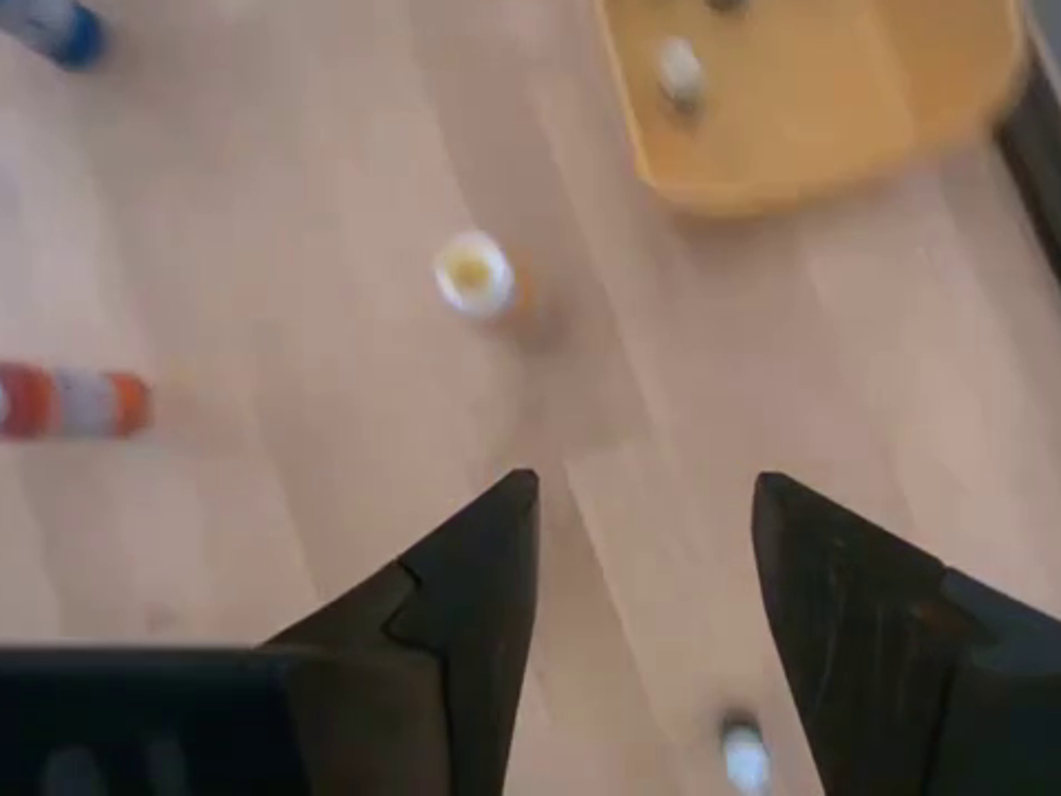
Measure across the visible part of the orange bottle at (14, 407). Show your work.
Physical size ≈ 3.2 cm
Edge pixels: (14, 363), (14, 438)
Apparent size = 438 − 363 = 75 px
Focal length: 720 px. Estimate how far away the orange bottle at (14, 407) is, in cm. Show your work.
Depth = focal length × physical size ÷ apparent size = 720 × 3.2 ÷ 75 = 30.7 cm
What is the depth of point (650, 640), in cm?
33.4
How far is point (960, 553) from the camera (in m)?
0.317
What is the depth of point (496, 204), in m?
0.355
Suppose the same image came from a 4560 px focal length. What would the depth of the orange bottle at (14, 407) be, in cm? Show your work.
Depth = focal length × physical size ÷ apparent size = 4560 × 3.2 ÷ 75 = 194.6 cm
